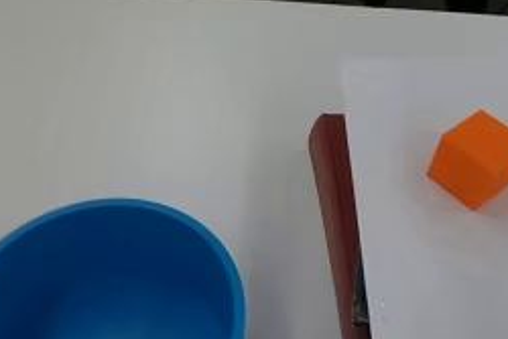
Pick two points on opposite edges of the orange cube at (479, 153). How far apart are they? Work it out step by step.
True span ≈ 5.6 cm
Opposite edges: (452, 195), (500, 122)
Apparent span = √((500 − 452)² + (195 − 122)²) = 87 px
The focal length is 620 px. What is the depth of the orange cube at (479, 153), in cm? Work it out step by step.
Distance = focal length × true span / apparent span = 620 × 5.6 / 87 = 39.9 cm
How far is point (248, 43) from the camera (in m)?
0.69
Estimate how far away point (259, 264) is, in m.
0.49
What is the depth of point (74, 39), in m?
0.70
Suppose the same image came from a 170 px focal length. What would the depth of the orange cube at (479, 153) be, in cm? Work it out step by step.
Distance = focal length × true span / apparent span = 170 × 5.6 / 87 = 10.9 cm
